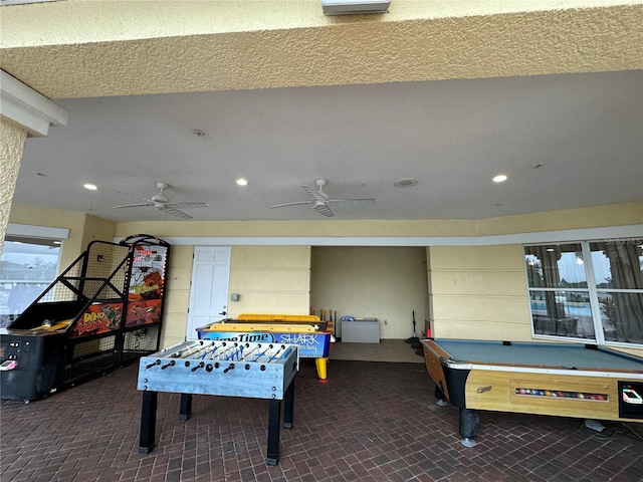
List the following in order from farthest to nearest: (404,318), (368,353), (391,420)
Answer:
(404,318) → (368,353) → (391,420)

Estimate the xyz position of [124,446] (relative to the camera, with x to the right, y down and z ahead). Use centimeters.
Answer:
(-189, 196, 253)

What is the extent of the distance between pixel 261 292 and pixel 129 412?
2.76 meters

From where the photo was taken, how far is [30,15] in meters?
1.09

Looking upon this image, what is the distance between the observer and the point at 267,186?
144 inches

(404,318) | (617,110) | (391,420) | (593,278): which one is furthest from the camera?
(404,318)

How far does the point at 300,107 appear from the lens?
80.2 inches

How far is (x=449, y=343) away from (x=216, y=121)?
3.92 meters

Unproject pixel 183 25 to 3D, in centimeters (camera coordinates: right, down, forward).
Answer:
(-52, -81, 100)

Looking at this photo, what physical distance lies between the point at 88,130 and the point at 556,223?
6.52m

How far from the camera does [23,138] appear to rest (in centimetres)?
127

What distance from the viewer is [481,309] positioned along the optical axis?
509cm

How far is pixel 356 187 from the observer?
3.64 metres

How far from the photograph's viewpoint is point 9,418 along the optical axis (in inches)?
116

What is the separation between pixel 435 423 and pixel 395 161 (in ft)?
9.92

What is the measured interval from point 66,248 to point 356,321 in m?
6.47

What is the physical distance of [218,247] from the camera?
581cm

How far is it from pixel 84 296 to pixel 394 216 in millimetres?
5865

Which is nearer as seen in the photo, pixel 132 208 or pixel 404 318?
pixel 132 208

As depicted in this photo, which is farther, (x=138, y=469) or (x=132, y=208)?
(x=132, y=208)

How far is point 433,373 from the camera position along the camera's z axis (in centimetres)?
325

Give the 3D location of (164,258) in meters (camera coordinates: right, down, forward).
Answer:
(-3.36, 0.38, 5.65)

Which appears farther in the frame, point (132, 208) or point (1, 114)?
point (132, 208)
